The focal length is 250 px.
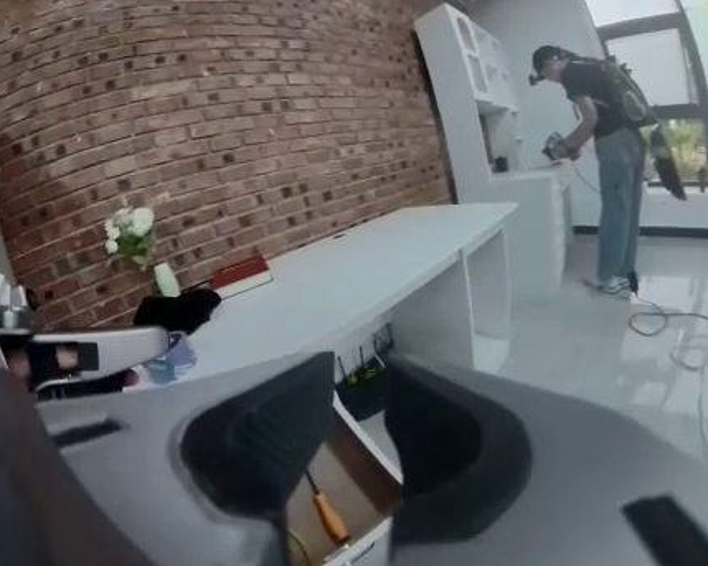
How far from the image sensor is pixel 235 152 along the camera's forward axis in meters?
0.761

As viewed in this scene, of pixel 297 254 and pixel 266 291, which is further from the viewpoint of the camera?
pixel 297 254

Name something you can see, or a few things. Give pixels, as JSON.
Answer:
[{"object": "screwdriver", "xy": [327, 518]}]

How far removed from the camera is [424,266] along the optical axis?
53.6 centimetres

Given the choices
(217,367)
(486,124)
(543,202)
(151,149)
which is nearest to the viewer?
(217,367)

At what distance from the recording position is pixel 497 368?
3.377 ft

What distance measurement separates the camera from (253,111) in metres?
0.755

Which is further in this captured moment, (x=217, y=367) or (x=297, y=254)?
(x=297, y=254)

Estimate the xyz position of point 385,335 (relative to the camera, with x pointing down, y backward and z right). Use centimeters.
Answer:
(25.5, -120.1, 14.8)

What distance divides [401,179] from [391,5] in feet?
3.889

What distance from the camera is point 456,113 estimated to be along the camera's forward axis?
119.9 centimetres

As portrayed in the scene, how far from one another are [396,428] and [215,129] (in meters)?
0.972

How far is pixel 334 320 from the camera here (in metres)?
0.424

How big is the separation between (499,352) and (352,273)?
0.868 m

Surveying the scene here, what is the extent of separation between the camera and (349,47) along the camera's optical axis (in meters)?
0.898

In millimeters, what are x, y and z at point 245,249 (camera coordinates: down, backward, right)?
(-112, -865, -396)

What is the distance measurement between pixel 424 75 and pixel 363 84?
1.931 feet

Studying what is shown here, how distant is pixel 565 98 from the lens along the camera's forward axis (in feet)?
4.473
